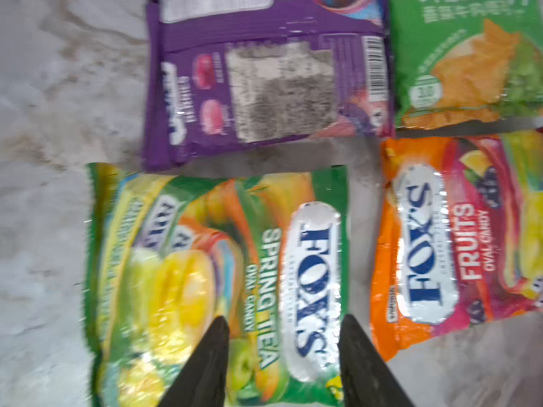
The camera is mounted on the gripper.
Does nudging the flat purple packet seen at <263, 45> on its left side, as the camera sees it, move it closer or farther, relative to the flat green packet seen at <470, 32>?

closer

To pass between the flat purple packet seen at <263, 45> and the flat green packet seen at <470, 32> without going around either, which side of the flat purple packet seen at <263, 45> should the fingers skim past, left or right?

right

